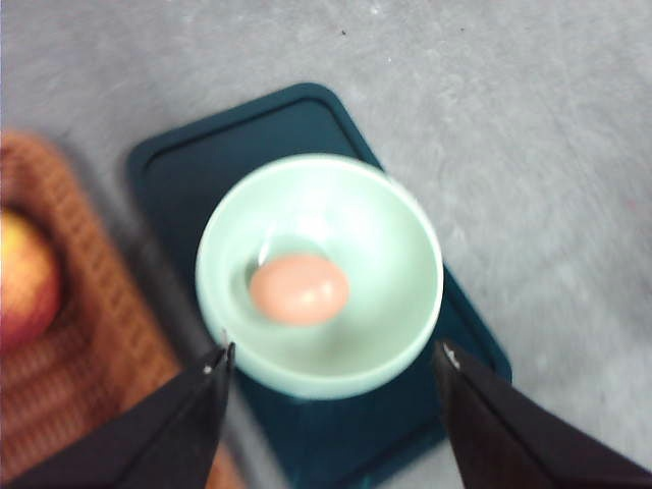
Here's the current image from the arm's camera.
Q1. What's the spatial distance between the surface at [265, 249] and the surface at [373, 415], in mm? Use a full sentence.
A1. The distance of the surface at [265, 249] from the surface at [373, 415] is about 126 millimetres.

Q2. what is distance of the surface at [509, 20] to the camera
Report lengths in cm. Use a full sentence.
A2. The distance from the camera to the surface at [509, 20] is 42.7 centimetres.

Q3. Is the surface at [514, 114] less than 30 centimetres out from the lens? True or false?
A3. false

